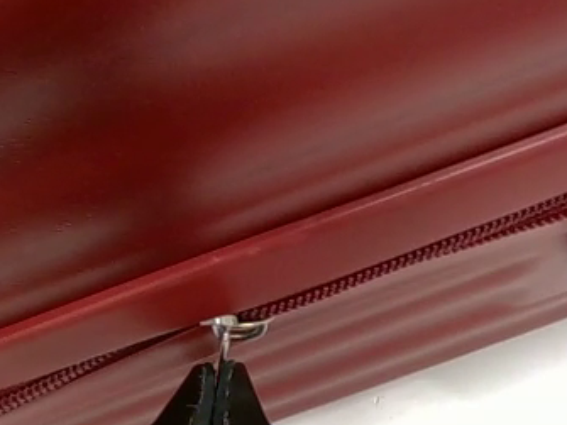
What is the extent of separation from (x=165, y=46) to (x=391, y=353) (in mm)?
127

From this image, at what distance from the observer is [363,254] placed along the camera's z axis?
0.13 metres

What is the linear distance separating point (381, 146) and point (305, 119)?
0.02m

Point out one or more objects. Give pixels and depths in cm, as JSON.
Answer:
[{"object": "red zipper", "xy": [464, 236], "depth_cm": 14.0}]

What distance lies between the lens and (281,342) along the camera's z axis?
163mm

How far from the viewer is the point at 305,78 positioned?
9.9 cm

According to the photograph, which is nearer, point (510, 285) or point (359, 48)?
point (359, 48)

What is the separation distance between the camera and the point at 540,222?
0.14 meters

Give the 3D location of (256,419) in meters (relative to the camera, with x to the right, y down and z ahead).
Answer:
(-0.004, 0.033, 0.104)

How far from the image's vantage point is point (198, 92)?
95mm

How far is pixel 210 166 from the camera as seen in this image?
10.8 cm

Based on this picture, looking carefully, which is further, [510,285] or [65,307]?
[510,285]

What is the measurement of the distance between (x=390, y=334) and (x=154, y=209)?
9.0 cm

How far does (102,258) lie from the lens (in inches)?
4.62

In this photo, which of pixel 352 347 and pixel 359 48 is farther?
pixel 352 347

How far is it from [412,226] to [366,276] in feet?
0.05

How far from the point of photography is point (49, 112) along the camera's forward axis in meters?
0.09

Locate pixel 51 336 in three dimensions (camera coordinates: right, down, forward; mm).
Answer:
(-45, 24, 125)
